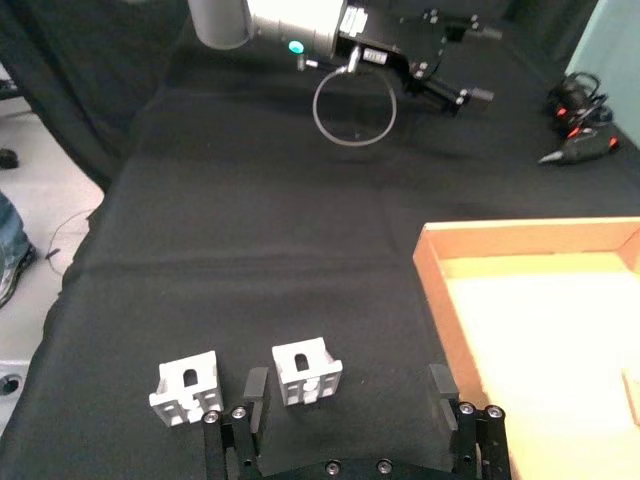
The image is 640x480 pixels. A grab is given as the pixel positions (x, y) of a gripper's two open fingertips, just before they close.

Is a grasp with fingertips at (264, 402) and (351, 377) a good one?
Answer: Yes

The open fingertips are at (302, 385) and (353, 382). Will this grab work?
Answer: No

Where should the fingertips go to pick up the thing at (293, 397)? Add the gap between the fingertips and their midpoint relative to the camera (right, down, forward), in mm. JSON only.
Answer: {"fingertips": [[304, 367], [319, 415]], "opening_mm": 32, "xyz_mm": [-5, 94, 247]}

